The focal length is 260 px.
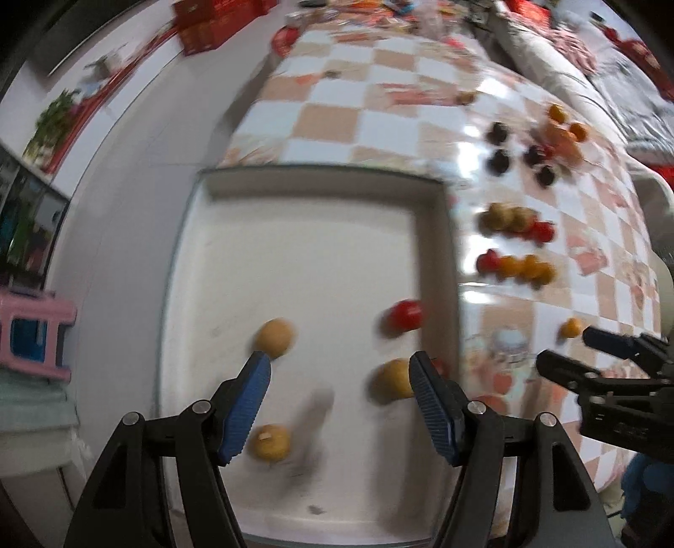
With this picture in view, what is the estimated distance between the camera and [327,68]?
26.8 cm

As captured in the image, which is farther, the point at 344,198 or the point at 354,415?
the point at 344,198

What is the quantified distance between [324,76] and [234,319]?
12.66 inches

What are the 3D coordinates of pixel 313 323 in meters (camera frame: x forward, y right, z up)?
(0.189, -0.019, -0.026)

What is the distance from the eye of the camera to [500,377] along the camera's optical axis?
18.8 centimetres

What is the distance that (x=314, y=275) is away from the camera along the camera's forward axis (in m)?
0.199

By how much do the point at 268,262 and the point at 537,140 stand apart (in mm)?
412

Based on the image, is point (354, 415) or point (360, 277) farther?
point (360, 277)

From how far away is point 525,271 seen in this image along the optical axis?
20.1cm

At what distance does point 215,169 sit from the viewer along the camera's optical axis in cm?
18.5

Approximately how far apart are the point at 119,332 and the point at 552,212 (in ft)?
3.823

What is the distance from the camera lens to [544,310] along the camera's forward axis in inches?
7.94

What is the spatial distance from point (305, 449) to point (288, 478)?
31mm

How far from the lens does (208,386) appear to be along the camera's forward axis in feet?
0.572

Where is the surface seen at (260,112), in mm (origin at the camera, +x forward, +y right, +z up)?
(244, -92, 204)

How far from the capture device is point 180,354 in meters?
0.176

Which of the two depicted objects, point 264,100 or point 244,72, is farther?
point 244,72
